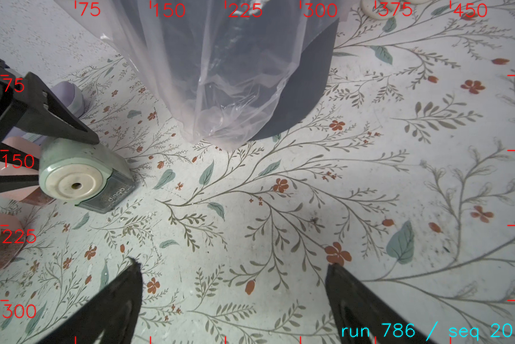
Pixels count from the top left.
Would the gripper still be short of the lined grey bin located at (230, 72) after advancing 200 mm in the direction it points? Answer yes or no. No.
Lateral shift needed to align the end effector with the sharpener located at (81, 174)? Left 167 mm.
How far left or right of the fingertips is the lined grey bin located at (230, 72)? Left 4 mm.
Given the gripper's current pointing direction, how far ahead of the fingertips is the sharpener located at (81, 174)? Roughly 117 mm.
